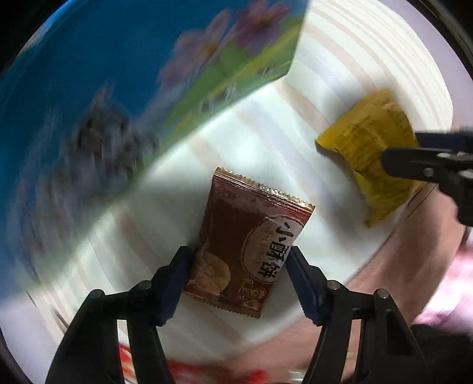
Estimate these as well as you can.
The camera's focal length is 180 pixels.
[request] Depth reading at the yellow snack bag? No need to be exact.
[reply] 10 cm
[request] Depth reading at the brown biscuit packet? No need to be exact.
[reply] 10 cm
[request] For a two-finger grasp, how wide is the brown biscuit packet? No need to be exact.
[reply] 5 cm
